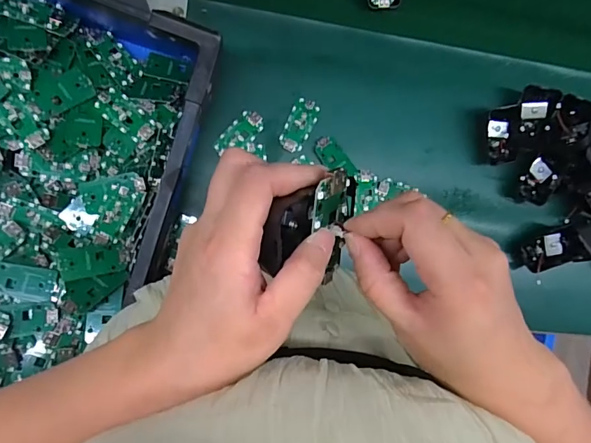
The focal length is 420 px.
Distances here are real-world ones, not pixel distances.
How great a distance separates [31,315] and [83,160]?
0.159m

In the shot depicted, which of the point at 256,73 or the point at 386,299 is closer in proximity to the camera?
the point at 386,299

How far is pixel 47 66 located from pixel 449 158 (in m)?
0.464

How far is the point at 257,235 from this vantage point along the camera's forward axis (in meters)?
0.191

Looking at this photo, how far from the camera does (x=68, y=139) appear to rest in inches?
16.82

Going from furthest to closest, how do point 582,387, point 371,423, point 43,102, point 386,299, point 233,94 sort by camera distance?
point 582,387
point 233,94
point 43,102
point 386,299
point 371,423

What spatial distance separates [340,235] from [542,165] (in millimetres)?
426

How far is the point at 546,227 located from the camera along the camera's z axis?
541 millimetres

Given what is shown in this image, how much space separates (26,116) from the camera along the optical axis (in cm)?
41.0

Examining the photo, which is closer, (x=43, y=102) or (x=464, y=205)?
(x=43, y=102)

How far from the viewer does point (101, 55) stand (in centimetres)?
44.5

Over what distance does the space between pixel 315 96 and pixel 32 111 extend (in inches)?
11.67

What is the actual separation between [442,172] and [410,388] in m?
0.396

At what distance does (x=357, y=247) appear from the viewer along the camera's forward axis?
0.702 ft

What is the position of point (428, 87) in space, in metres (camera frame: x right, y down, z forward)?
(0.166, -0.167, 0.528)

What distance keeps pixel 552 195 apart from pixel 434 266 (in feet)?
1.473

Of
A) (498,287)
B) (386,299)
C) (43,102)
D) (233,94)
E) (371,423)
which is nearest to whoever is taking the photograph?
(371,423)

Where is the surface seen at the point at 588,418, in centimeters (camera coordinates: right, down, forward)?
(15.5, 10.4, 22.4)

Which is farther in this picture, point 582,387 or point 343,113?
point 582,387

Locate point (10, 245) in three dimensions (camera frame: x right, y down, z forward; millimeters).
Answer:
(-277, 24, 413)

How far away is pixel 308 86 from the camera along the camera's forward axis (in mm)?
504

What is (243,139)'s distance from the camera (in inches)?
19.37

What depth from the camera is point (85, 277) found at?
0.414 metres
